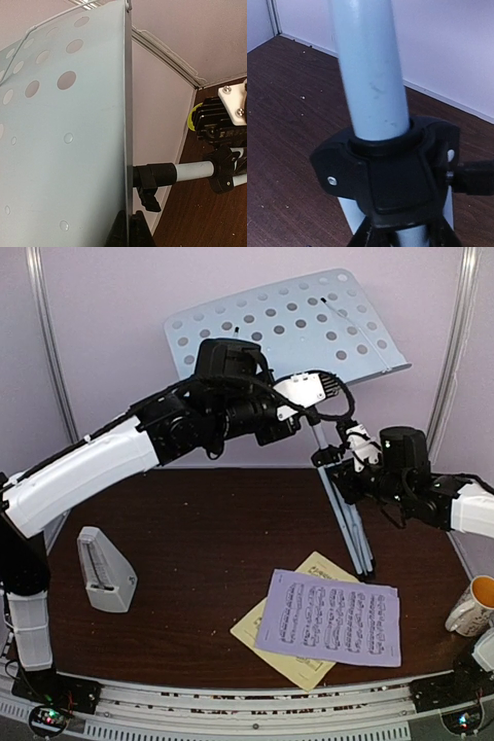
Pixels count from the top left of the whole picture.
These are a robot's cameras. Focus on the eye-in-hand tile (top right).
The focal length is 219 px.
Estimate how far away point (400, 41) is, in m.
0.513
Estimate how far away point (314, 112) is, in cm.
46.0
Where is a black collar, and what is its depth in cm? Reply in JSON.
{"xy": [392, 170], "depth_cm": 6.1}
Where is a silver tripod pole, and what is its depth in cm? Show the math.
Position in the image: (369, 60)
Opposite edges: (338, 57), (397, 48)
Apparent size = √((397 − 338)² + (57 − 48)²) = 60 px
True size ≈ 1.7 cm
Distance from the camera = focal length × true size / apparent size = 219 × 1.7 / 60 = 6.2 cm
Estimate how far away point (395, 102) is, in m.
0.064
